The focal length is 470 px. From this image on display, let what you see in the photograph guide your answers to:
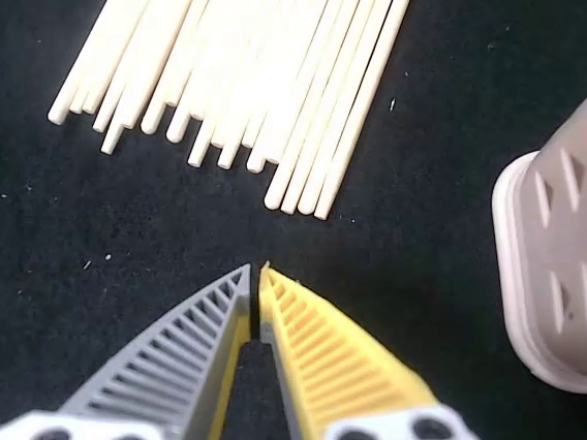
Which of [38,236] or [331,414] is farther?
[38,236]

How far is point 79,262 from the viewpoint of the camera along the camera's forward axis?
0.533 ft

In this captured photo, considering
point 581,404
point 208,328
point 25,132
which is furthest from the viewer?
point 25,132

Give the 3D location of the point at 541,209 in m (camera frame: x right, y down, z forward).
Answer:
(0.067, -0.003, 0.130)

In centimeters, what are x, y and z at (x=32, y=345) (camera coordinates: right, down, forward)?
(-8.8, 4.2, 15.7)

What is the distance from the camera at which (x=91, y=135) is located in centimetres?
17.4

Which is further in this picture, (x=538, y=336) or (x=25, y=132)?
(x=25, y=132)

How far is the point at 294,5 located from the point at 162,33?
5.2 cm

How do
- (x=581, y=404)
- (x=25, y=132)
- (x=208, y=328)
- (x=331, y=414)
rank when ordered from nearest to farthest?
(x=331, y=414), (x=208, y=328), (x=581, y=404), (x=25, y=132)

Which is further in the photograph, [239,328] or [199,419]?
[239,328]

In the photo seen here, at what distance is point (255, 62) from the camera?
0.172 meters

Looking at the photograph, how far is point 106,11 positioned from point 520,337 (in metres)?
0.188

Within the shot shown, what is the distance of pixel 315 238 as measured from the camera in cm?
15.7

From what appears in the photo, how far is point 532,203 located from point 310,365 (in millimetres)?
81

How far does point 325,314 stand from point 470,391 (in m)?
0.058

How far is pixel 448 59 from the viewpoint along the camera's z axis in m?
0.168

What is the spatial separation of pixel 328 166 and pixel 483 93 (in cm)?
5.9

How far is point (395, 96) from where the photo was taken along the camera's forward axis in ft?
0.547

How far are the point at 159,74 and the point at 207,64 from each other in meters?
0.019

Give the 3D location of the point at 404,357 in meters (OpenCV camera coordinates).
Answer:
(0.034, 0.042, 0.146)

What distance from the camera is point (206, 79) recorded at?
172 mm

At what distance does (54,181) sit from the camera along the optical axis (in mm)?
171

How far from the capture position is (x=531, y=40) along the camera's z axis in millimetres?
167
